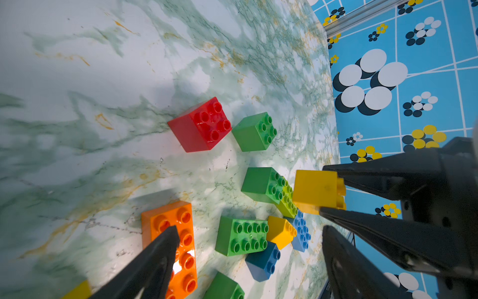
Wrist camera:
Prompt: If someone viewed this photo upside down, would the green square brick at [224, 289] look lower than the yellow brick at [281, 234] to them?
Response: no

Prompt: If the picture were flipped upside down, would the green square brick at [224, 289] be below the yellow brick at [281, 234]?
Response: no

